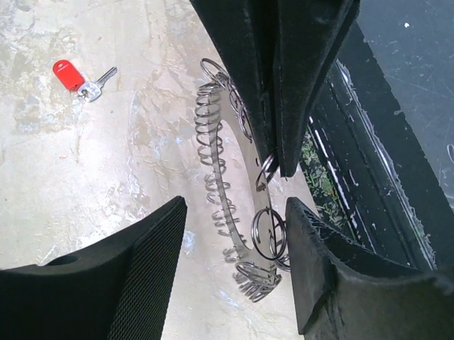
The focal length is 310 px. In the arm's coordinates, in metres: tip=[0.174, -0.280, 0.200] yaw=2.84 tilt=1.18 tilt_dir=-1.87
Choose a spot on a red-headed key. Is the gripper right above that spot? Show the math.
Red-headed key: pixel (64, 69)
Spot straight below the gripper: (243, 237)
Gap right in the image ≈ -0.218 m
Gap up in the image ≈ 0.196 m
Image right, in the arm's axes = (cos(yaw), sin(yaw)) = (cos(2.84), sin(2.84)) = (-0.955, 0.297)
Image up, in the arm's axes = (-sin(yaw), cos(yaw)) = (-0.297, -0.955)
Move = gap right * image right + gap up * image up = -0.218 * (-0.955, 0.297) + 0.196 * (-0.297, -0.955) = (0.150, -0.252) m
Goal = tip + move = (0.174, -0.280) + (0.150, -0.252) = (0.324, -0.532) m
Length of the move = sqrt(0.150^2 + (-0.252)^2) = 0.293 m
Lined up (within 0.02 m)? 0.293 >= 0.02, so no
